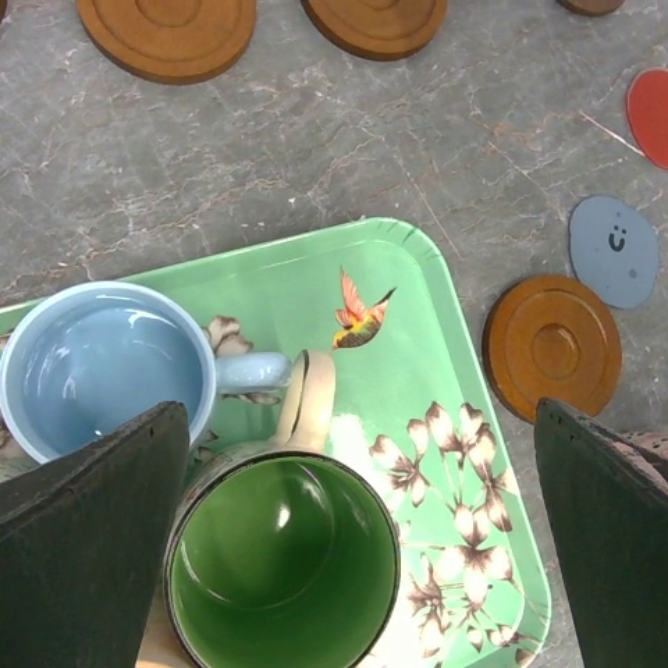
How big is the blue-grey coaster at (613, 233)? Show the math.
True span ≈ 8.6 cm
Edges: (612, 198), (617, 307)
Span in the image = √((617 − 612)² + (307 − 198)²) = 109 px
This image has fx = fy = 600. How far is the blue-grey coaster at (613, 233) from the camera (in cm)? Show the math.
Distance from the camera = focal length × true span / span in the image = 600 × 8.6 / 109 = 47.3 cm
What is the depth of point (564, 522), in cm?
12.4
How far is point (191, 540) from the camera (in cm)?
33.2
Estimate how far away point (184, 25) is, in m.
0.377
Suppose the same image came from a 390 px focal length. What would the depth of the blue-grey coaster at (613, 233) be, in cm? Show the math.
Distance from the camera = focal length × true span / span in the image = 390 × 8.6 / 109 = 30.8 cm
